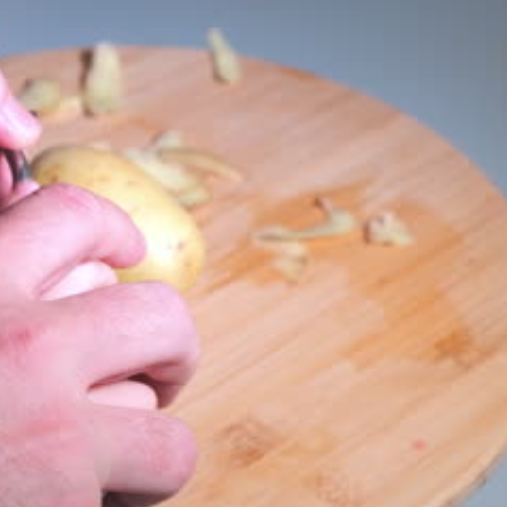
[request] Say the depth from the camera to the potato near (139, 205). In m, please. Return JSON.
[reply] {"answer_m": 0.571}
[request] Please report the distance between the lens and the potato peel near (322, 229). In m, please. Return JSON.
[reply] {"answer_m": 0.611}
